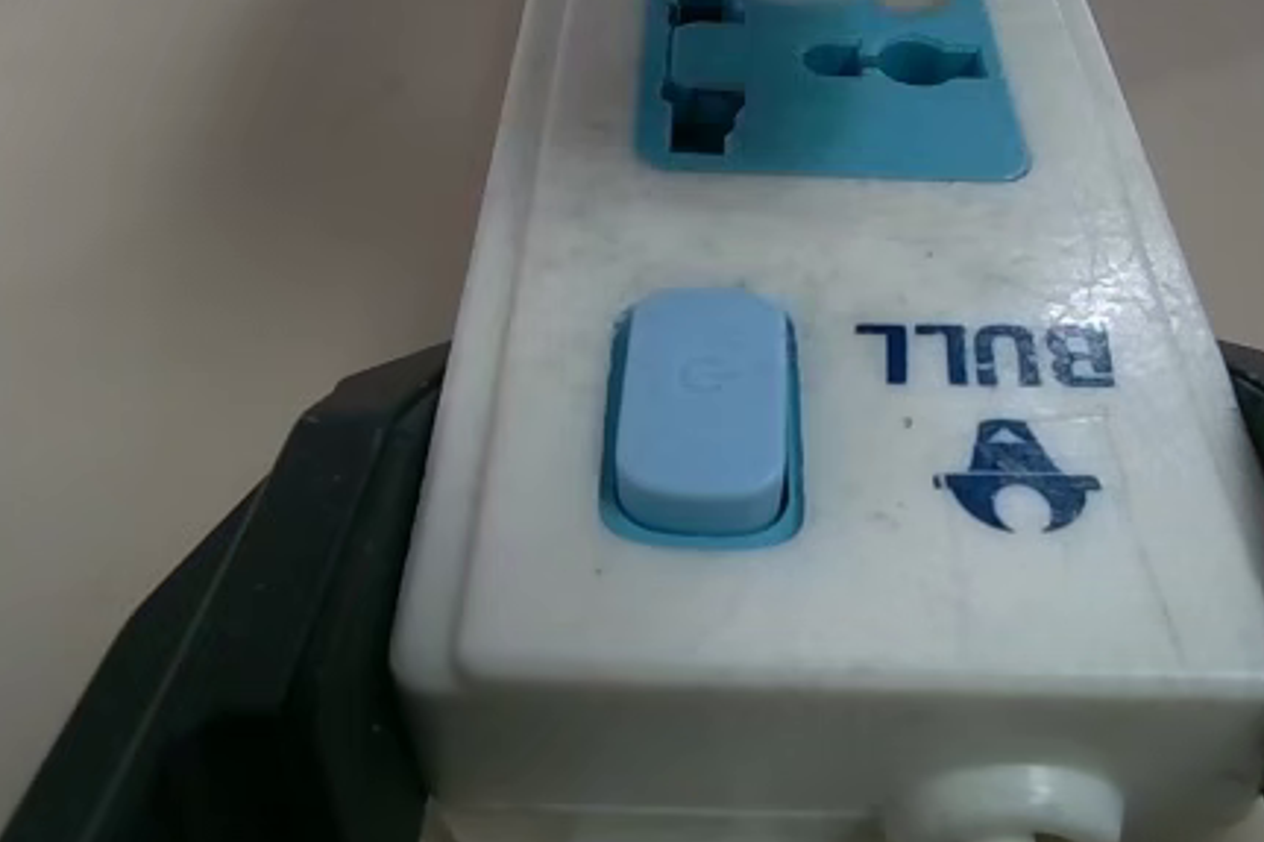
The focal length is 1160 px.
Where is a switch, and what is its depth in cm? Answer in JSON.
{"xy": [702, 432], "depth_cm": 7.3}
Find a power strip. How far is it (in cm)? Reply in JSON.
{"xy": [1027, 617], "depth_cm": 6.9}
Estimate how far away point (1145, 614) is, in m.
0.07
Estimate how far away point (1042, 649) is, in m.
0.07
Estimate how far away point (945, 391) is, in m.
0.08
